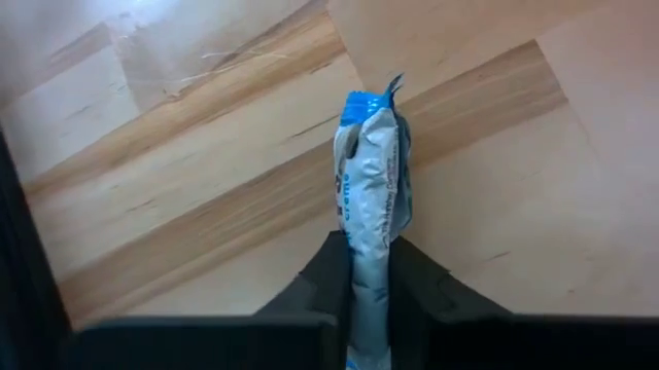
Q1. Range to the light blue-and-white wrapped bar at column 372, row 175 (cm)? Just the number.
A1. 8.7

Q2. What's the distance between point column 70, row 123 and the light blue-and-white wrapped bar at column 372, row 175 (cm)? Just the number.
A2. 12.9

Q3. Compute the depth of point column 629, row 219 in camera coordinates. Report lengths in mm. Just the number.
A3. 91

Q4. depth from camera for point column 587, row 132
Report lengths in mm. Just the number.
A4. 93

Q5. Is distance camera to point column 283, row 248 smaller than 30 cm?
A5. yes

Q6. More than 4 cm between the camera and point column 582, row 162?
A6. yes

